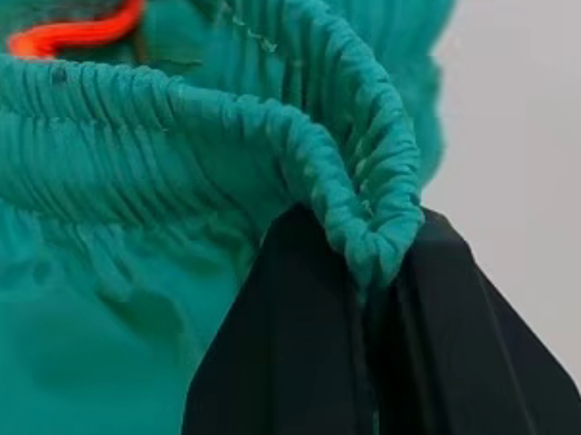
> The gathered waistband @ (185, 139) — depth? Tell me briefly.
Looks like 9.8cm.
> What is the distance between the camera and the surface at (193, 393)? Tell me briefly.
Its depth is about 6.6cm.
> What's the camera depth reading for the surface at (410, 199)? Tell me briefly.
Roughly 8.0cm.
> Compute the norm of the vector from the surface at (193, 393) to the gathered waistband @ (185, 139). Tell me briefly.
About 4.1cm, straight-line.
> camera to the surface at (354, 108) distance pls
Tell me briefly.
Approximately 8.8cm.
